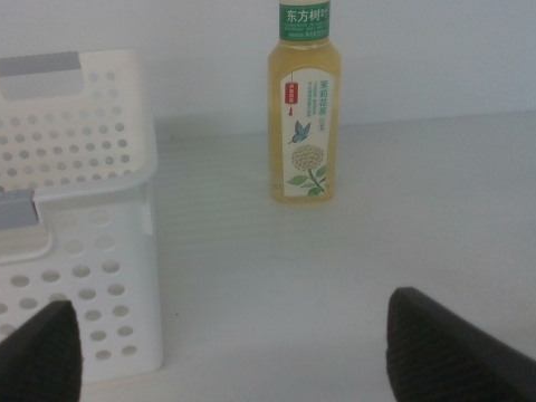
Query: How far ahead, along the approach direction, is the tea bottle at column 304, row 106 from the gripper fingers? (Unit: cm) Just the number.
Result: 31.9
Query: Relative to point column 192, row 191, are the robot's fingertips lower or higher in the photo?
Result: lower
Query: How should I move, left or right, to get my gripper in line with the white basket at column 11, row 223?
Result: left
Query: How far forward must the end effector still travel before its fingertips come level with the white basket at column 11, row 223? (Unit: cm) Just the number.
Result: 9.8
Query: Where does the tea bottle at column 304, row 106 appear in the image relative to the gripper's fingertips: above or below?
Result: above
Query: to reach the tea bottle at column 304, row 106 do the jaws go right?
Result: yes
